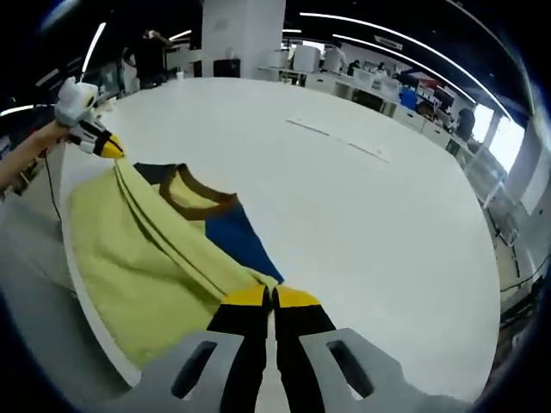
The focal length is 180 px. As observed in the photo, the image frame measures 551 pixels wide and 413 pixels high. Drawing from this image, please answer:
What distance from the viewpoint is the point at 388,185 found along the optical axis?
11.71 inches

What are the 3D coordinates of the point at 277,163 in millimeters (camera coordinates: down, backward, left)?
(-75, -308, -9)

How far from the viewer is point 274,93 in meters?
0.70

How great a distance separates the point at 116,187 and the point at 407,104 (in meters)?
2.54

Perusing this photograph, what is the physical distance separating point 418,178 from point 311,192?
1.025 ft

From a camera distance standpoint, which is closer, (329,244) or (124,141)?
(329,244)

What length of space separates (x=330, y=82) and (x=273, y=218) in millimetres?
2290

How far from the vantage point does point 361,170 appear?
1.048ft

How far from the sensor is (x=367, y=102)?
235.7cm

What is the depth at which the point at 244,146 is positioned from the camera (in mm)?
343

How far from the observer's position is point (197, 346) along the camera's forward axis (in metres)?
0.05

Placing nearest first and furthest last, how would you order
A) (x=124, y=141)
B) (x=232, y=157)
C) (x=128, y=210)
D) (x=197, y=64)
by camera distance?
1. (x=128, y=210)
2. (x=232, y=157)
3. (x=124, y=141)
4. (x=197, y=64)

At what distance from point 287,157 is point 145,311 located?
1.043 ft

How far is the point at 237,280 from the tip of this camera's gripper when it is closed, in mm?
43

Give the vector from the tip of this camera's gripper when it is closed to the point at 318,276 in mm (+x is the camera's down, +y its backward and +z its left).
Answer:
(16, -48, -36)

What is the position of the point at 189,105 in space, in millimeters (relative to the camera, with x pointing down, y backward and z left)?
(-381, -552, 306)

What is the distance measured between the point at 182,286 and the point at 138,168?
26.0 centimetres

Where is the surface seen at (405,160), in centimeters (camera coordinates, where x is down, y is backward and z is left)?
(-12.9, -38.9, -36.2)

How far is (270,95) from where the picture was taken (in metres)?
0.67

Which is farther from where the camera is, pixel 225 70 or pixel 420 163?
pixel 225 70

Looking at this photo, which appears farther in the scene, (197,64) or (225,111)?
(197,64)

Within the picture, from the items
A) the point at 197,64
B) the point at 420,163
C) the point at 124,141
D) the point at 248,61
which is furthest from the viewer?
the point at 197,64

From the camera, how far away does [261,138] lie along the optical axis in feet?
1.22

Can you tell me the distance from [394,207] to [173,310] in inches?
13.14

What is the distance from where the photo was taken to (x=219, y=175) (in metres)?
0.28

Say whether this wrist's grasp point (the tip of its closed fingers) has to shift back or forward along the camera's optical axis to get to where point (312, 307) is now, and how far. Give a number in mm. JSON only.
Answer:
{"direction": "back", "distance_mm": 46}

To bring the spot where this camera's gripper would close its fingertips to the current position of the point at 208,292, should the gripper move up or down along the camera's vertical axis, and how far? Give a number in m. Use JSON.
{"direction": "down", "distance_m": 0.020}
